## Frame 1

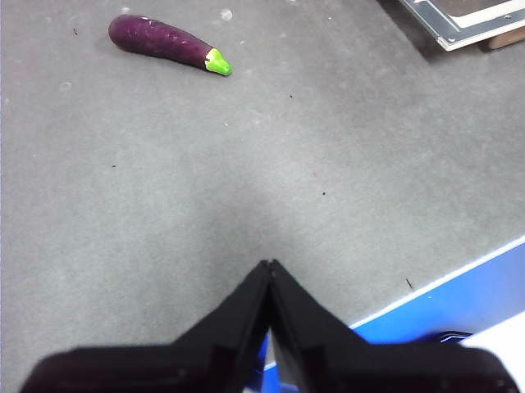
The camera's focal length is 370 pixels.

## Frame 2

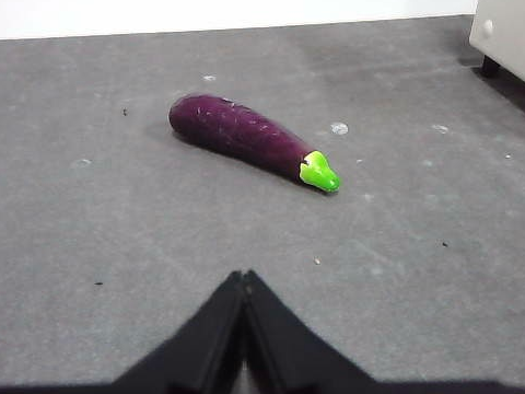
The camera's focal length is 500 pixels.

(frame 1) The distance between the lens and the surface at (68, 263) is 0.36 m.
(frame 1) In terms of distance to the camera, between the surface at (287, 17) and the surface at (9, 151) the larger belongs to the surface at (287, 17).
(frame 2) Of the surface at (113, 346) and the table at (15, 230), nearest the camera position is the surface at (113, 346).
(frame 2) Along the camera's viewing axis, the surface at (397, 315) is 0.27 m out.
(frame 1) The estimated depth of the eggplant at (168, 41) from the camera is 0.45 m.
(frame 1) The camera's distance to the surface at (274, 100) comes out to 0.44 m.
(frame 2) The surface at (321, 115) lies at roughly 0.48 m from the camera.
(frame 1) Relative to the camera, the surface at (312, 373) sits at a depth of 0.06 m.
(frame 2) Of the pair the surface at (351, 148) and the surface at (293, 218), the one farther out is the surface at (351, 148).
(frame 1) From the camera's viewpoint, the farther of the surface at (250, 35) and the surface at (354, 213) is the surface at (250, 35).
